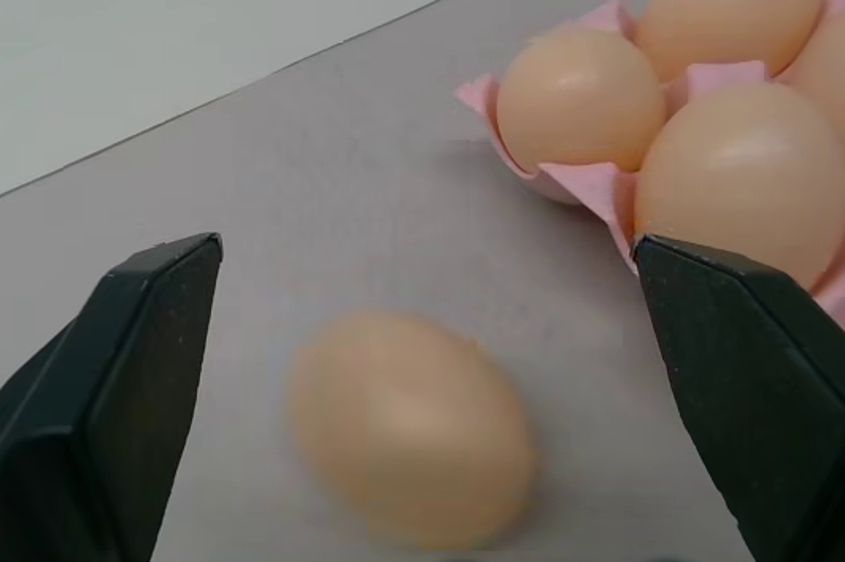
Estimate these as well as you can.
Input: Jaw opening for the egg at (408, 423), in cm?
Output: 4.6 centimeters
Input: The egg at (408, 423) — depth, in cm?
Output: 10.1 centimeters
